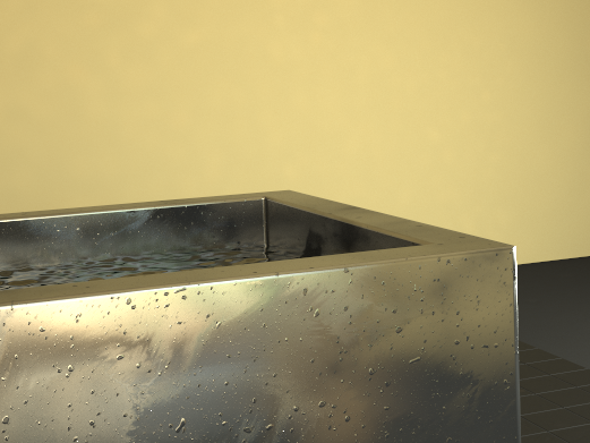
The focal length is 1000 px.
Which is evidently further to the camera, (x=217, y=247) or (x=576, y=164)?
(x=576, y=164)

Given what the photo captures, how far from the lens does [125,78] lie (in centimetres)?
462

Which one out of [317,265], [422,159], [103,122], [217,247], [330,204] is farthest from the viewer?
[422,159]

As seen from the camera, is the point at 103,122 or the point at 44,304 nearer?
the point at 44,304

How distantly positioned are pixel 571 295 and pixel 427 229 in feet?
10.1

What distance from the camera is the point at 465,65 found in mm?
5182

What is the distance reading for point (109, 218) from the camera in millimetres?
2278

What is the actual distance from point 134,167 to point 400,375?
337 centimetres

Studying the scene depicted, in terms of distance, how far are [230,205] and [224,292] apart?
1.01m

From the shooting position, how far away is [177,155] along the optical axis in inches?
187

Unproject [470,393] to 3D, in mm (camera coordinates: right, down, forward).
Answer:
(263, 258, 1509)

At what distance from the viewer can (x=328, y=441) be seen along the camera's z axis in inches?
56.7

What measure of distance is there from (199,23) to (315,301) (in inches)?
137

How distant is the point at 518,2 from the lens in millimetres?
5244

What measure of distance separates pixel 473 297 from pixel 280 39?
351 centimetres

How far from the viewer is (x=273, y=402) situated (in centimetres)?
141

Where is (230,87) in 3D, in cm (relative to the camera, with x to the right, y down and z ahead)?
(-31, -64, 479)

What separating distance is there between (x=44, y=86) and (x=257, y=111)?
1004 mm

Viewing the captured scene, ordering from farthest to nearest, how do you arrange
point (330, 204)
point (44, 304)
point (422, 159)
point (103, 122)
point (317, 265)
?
point (422, 159) > point (103, 122) > point (330, 204) > point (317, 265) > point (44, 304)

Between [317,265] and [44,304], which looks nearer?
[44,304]

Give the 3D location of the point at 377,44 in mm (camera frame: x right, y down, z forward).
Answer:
(415, -886, 5010)

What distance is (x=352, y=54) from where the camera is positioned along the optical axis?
16.3ft

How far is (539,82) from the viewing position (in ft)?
17.5
